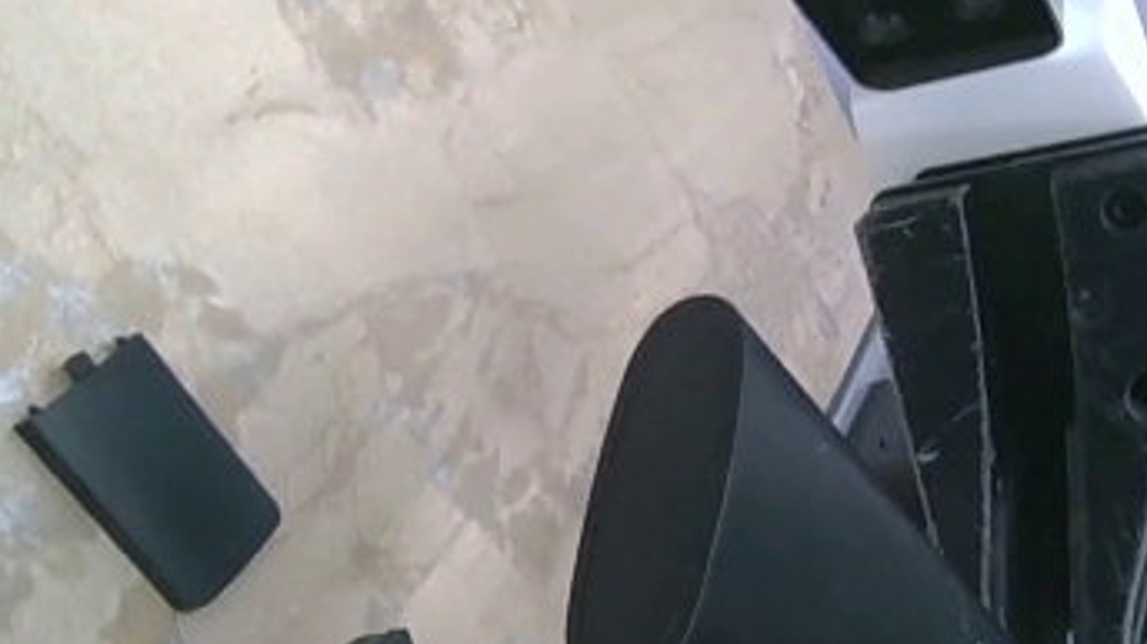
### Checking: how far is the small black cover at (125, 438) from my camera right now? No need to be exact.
29 cm

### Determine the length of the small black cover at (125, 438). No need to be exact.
6 cm

